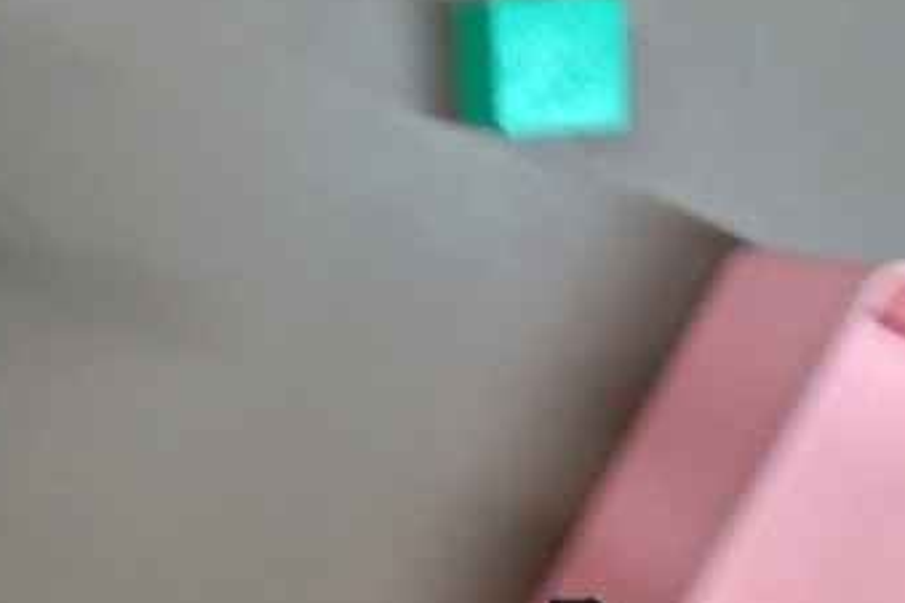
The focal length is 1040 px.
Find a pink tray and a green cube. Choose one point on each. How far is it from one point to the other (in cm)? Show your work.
Pink tray: at (868, 542), depth ≈ 47.7 cm
Green cube: at (540, 57), depth ≈ 36.5 cm
Gap in the image plane ≈ 27.2 cm
Depth gap = 47.7 - 36.5 = 11.2 cm
Distance = √(gap in the image plane² + depth gap²) = √(27.2² + 11.2²) = 29.4 cm
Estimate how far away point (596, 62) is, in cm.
36.9
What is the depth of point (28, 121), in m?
0.390
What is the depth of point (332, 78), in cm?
40.4
